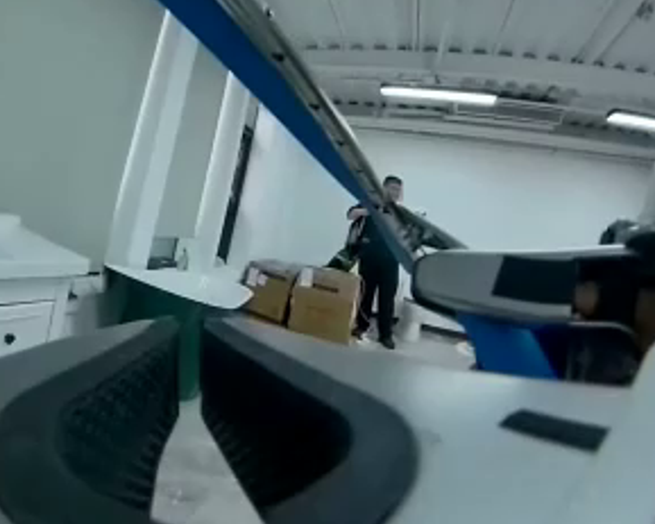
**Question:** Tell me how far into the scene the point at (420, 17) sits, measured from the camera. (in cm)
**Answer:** 266.9

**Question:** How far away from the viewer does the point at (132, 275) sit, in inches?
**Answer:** 57.2

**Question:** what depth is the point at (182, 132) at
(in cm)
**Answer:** 232.0

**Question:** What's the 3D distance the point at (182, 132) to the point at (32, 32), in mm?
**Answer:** 1441

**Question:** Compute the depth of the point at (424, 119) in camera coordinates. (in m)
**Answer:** 4.533

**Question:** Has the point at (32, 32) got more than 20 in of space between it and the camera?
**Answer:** yes

